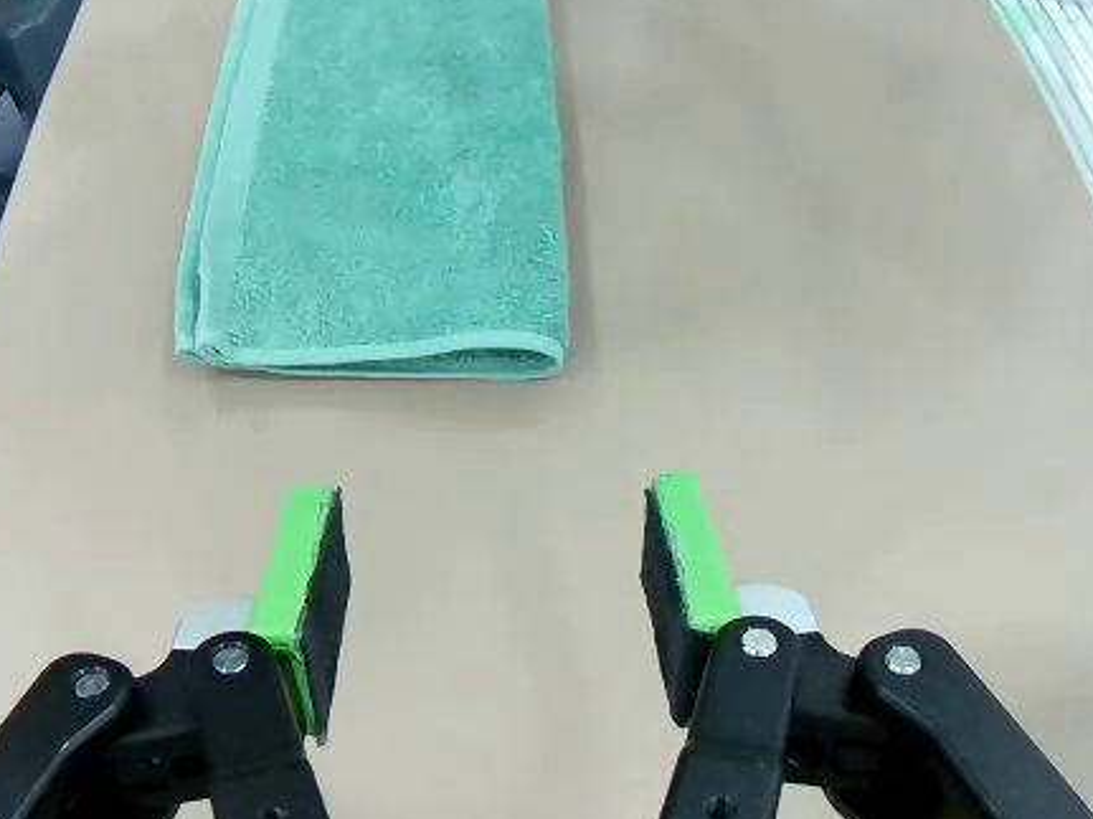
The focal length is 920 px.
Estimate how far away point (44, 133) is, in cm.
45.5
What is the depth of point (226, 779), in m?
0.079
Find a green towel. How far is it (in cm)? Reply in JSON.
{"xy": [376, 216], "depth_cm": 41.7}
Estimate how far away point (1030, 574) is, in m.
0.337
